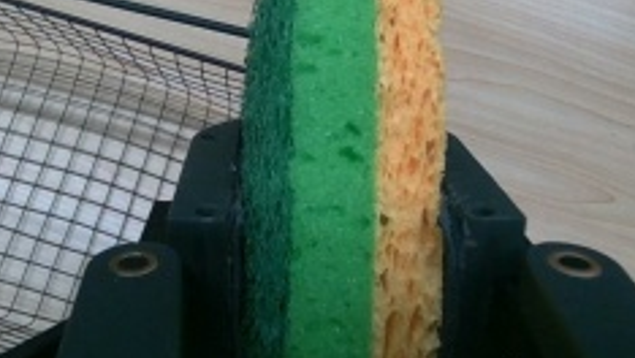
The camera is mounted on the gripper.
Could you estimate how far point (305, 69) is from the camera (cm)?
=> About 7.6 cm.
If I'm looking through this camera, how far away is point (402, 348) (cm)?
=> About 7.6 cm.
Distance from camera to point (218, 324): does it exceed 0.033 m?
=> Yes.
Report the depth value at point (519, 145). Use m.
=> About 0.352 m.
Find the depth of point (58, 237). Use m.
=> About 0.303 m.
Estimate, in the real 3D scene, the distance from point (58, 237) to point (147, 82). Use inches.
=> About 3.9 in.
